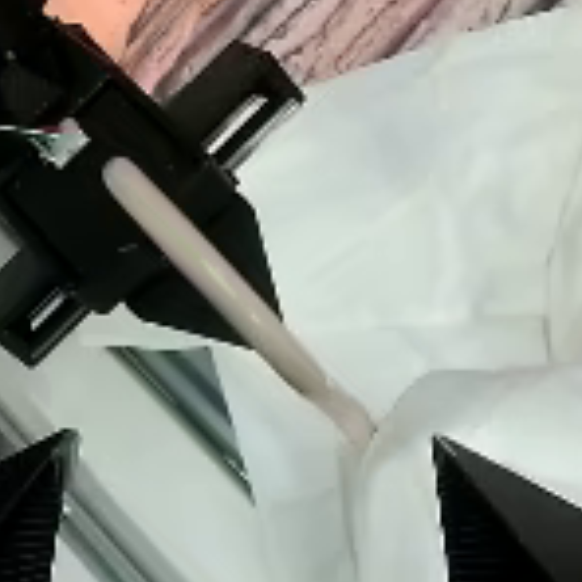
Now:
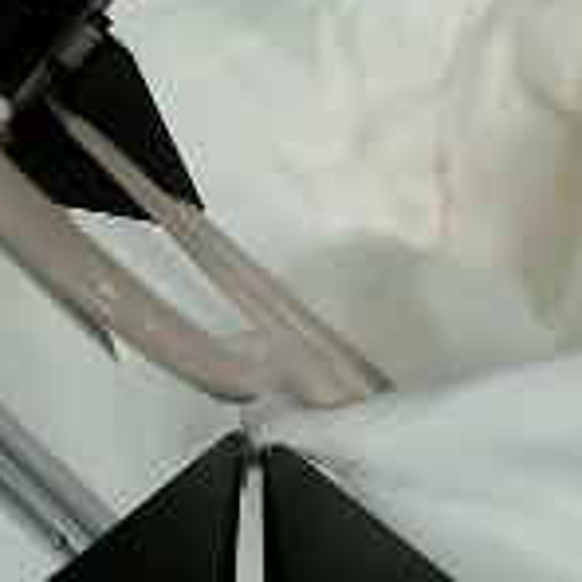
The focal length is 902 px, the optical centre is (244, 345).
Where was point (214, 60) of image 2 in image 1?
[346, 240]
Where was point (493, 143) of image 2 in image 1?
out of view
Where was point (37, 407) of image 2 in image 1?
[174, 538]
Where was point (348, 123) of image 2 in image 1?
[463, 295]
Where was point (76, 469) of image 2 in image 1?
out of view
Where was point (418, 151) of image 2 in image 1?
[527, 320]
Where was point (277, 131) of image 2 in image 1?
[400, 300]
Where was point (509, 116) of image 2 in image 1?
out of view
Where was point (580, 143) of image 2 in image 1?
out of view
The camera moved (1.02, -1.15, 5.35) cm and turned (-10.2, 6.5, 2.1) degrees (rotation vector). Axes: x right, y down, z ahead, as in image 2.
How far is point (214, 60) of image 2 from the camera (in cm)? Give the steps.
Match in image 1: (346, 240)
Lens distortion: small
Without the rotation = (346, 240) rotated by (10.2, -6.5, -2.1) degrees = (238, 71)
Disparity in x = 238 - 214 = 24 px
Pixels from centre = 238 - 244 = -6 px
Depth = (focal length × move right - pixels from centre × move ahead) / disparity = (902 × 1.02 - (-6) × 5.35) / 24 = (920.04 - (-32.1)) / 24 = 952.14 / 24 = 39.7 cm
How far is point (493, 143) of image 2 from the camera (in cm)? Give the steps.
Match in image 1: out of view, so can't triangulate
Depth by eye ≈ 37.5 cm
